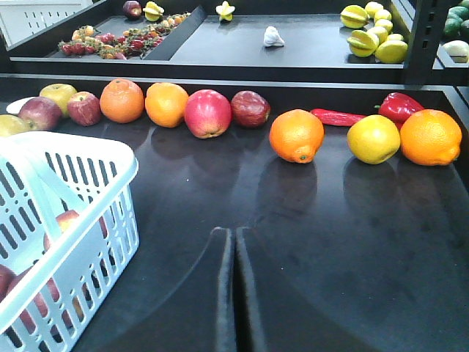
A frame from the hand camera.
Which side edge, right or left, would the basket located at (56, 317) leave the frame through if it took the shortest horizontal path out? Left
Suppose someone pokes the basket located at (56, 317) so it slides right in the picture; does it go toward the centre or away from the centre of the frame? Toward the centre
